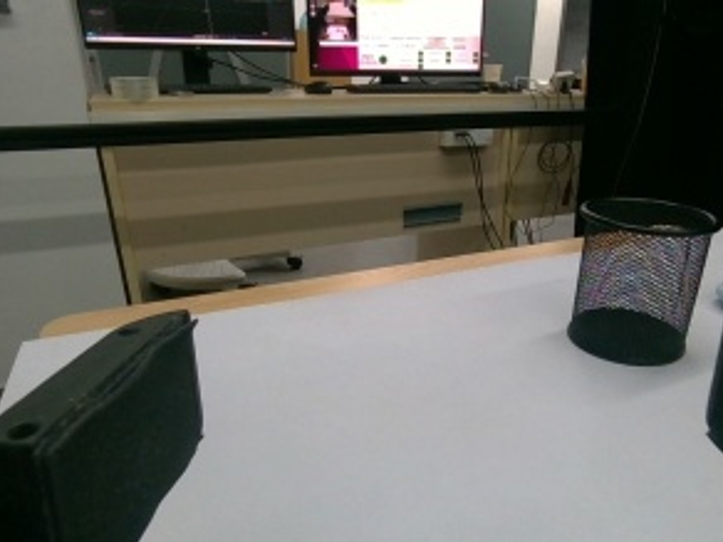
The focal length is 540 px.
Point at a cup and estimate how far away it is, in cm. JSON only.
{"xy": [647, 236], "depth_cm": 33.3}
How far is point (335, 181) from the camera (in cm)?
154.2
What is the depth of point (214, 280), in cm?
196.0
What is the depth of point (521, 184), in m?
1.819
